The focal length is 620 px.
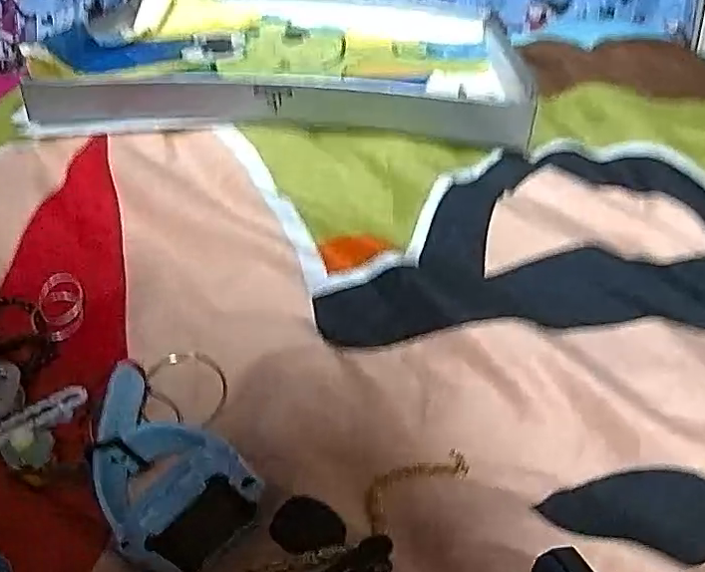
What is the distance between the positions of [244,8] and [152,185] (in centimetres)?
29.0

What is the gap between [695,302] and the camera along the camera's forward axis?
31.1cm

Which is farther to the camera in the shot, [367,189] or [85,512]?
[367,189]

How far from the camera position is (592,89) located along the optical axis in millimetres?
467

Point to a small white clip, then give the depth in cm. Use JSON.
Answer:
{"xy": [34, 422], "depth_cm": 24.9}

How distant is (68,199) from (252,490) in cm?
24.3

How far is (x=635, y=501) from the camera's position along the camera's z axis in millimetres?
245

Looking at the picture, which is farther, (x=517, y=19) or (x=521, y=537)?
(x=517, y=19)

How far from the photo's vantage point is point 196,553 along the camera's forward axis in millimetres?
202

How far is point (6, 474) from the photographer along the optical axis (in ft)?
0.723

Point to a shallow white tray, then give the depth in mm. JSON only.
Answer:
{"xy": [283, 108], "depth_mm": 375}

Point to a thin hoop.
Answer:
(188, 382)

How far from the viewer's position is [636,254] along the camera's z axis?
33.7 cm

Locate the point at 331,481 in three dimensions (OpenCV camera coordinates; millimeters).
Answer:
(-8, 82, 248)

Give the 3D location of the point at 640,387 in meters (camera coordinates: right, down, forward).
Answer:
(0.143, 0.045, 0.276)

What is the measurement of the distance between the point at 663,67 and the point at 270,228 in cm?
45.4

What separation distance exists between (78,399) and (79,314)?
0.213ft

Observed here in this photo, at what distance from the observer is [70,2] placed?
1.058 metres

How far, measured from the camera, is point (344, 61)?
0.491m

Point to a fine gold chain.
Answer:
[418, 476]

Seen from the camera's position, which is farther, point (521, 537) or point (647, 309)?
point (647, 309)
